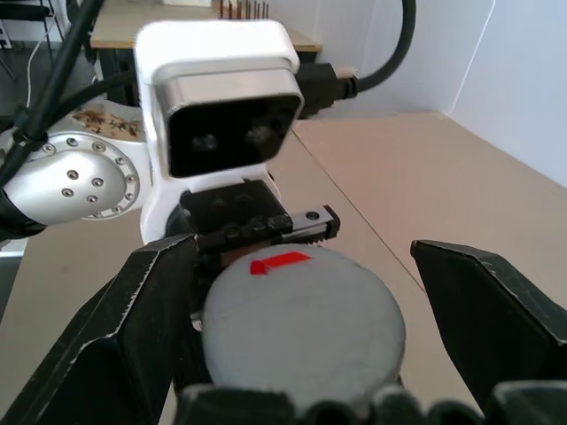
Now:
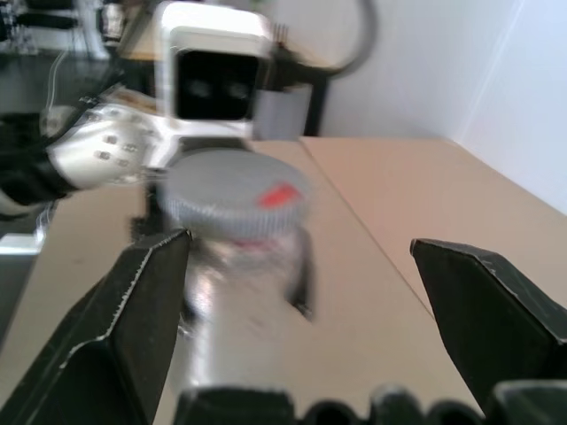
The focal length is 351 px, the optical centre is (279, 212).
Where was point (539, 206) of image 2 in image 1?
[539, 182]
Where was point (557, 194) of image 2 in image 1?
[557, 167]
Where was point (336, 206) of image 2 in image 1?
[330, 198]
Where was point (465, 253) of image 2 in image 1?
on the gripper
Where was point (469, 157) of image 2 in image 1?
[465, 133]
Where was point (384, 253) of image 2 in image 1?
[382, 246]
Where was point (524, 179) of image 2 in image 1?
[522, 153]
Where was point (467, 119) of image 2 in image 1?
[461, 94]
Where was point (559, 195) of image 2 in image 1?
[559, 168]
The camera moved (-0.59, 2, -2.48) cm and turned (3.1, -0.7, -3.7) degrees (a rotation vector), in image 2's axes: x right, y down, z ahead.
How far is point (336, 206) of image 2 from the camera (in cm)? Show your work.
Same point in image 1: (330, 198)
Lens distortion: small
Corrected for the turn = (330, 198) rotated by (-3.1, 0.7, 3.7) degrees = (335, 220)
Parallax in y = 220 - 206 = 14 px
Pixels from centre = 220 - 212 = 8 px
Depth = (focal length · move down - pixels from centre · move ahead) / parallax = (351 · 2 - 8 · (-2.48)) / 14 = (702 - (-19.84)) / 14 = 721.84 / 14 = 51.6 cm
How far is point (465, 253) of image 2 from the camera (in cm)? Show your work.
Same point in image 1: it moves with the camera, so can't triangulate
Estimated depth ≈ 7.8 cm
